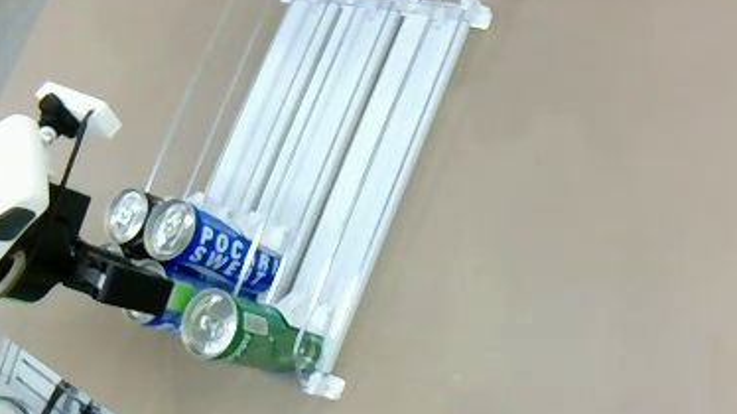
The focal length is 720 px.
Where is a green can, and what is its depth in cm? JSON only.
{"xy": [221, 330], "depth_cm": 51.3}
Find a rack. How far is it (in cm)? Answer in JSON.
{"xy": [306, 162], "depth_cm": 67.4}
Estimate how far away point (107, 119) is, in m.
0.438
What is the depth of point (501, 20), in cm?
61.2
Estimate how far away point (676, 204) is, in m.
0.515
